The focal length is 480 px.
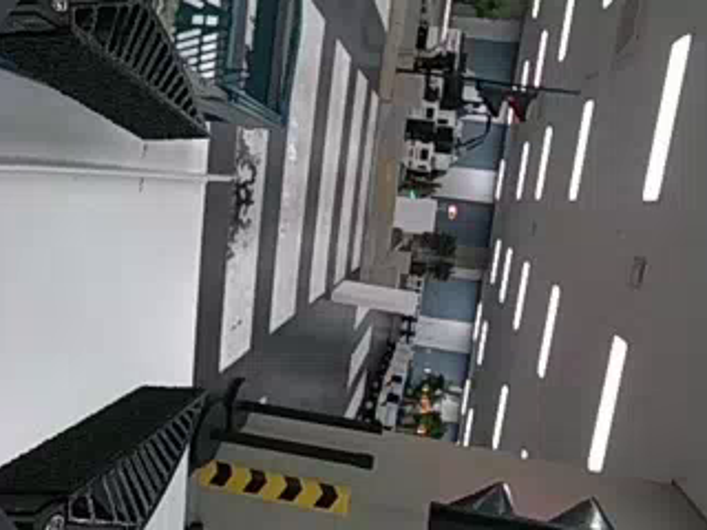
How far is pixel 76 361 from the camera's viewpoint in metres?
0.472

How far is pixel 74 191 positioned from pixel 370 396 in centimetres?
968.3

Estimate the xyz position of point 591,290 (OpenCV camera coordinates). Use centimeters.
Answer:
(248.2, 26.5, 486.9)

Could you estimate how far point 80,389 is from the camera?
0.483 m

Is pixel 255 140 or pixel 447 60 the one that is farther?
pixel 447 60

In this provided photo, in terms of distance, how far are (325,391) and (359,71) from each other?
11.526ft

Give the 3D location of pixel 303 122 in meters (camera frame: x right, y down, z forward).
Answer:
(-0.341, -0.992, 3.342)

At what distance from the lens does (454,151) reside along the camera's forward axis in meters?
10.062

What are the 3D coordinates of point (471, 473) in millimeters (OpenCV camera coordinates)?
(687, 1212, 2742)

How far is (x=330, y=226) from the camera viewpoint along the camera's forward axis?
4563 mm

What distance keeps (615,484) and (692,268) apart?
4.732 ft

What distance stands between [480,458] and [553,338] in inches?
140.64

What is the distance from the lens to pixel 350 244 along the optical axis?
5702 millimetres

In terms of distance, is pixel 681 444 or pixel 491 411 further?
pixel 491 411

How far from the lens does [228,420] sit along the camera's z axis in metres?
2.789

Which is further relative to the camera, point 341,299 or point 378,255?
point 378,255

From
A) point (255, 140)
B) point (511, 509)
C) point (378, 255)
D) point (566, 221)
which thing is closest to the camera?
point (511, 509)

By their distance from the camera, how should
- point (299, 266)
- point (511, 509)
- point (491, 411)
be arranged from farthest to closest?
point (491, 411), point (299, 266), point (511, 509)

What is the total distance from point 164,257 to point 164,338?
0.108 m

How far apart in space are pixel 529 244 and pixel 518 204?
1.917 m

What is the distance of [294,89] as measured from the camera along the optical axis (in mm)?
3084

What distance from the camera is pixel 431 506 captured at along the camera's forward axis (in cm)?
167.6

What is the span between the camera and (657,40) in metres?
4.031
